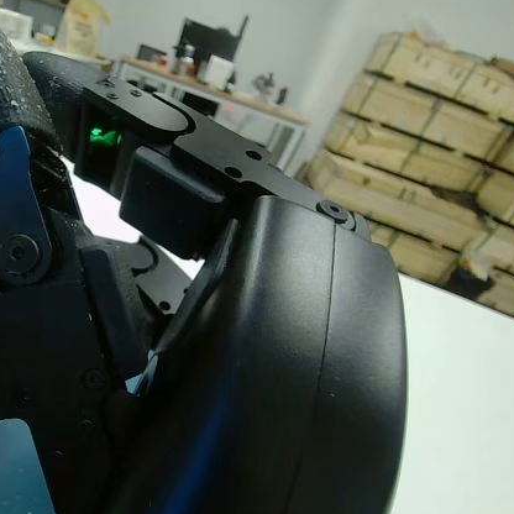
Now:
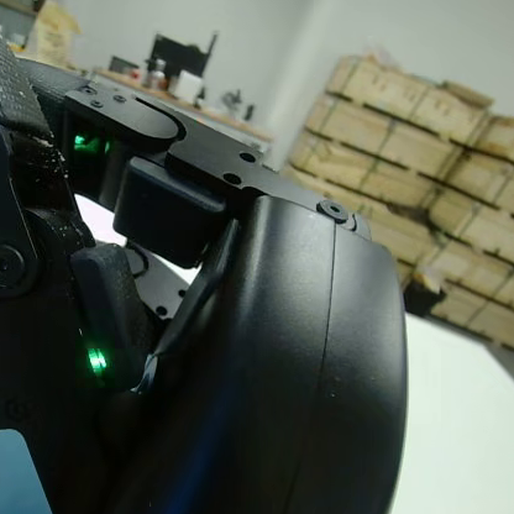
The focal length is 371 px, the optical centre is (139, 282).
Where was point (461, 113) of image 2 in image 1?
[512, 90]
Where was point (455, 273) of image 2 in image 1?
[504, 260]
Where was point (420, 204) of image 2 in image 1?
[467, 187]
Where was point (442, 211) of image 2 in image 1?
[491, 195]
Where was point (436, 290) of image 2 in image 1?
[484, 278]
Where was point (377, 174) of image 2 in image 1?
[420, 156]
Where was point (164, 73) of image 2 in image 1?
[193, 59]
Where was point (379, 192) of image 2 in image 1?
[422, 175]
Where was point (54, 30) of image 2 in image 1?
[84, 20]
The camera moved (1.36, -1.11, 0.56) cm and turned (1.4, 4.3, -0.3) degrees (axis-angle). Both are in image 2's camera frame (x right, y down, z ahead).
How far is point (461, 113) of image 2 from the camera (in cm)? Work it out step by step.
Same point in image 1: (512, 90)
Lens distortion: too large to triangulate
Estimated depth: about 265.4 cm
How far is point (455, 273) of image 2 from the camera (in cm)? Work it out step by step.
Same point in image 1: (504, 260)
Lens distortion: too large to triangulate
Estimated depth: about 278.1 cm
